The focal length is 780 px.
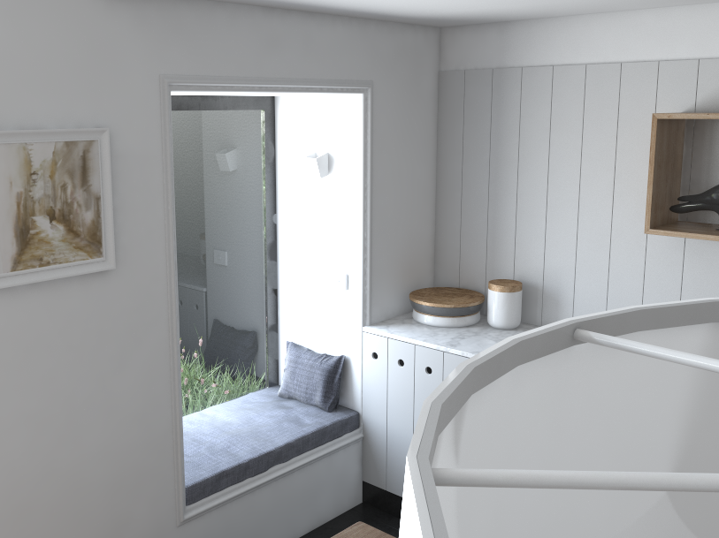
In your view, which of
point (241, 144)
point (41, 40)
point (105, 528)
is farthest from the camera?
point (241, 144)

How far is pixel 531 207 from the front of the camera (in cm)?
365

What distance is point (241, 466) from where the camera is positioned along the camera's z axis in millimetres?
3229

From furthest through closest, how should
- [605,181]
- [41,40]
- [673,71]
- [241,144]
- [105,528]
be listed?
[241,144] → [605,181] → [673,71] → [105,528] → [41,40]

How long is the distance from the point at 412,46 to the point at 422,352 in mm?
1439

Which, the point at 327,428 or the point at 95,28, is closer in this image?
the point at 95,28

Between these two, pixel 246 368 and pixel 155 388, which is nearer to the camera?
pixel 155 388

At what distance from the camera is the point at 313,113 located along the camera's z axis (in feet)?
12.1

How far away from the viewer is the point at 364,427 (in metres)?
3.77

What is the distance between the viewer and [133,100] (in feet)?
8.48

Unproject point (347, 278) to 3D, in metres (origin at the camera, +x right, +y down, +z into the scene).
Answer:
(-0.06, 0.05, 3.71)

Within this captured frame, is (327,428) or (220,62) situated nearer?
(220,62)

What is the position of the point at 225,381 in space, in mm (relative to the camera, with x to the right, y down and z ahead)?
(-663, 558, 3877)

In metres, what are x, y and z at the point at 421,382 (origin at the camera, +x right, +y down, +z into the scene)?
(0.27, 0.50, 3.50)

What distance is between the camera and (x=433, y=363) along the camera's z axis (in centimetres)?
344

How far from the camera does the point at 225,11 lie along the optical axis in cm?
282

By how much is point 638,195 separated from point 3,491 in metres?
2.65

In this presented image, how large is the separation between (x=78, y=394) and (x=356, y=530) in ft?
3.82

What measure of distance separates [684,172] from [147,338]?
2.19 metres

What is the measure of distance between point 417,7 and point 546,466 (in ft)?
9.55

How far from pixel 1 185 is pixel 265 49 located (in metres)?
1.18

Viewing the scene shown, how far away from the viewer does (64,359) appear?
2526 mm

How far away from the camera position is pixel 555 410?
35 cm
